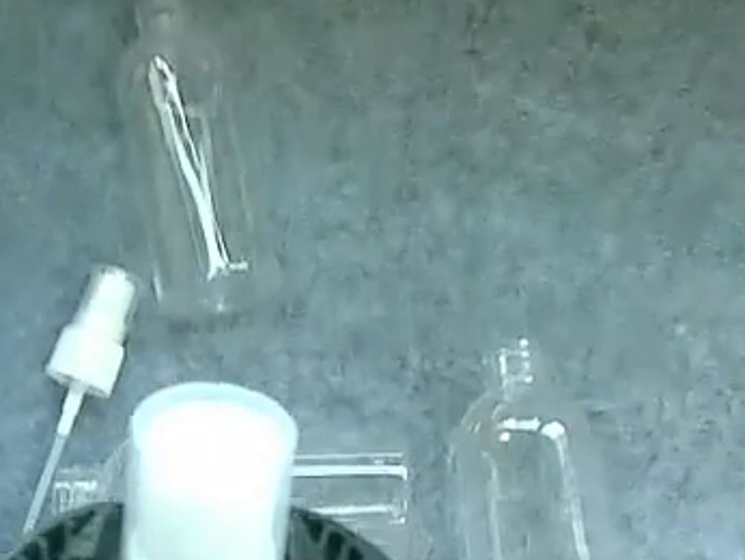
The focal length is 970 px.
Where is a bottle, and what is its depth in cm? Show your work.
Location: (203, 205)
Edge pixels: (134, 165), (239, 142)
Apparent size = sqrt((239 - 134)^2 + (165 - 142)^2) = 107 px
Physical size: about 3.9 cm
Depth = focal length * physical size / apparent size = 970 * 3.9 / 107 = 35.4 cm
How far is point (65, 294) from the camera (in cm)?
34.2
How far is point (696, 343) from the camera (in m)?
0.324
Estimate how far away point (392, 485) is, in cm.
32.0
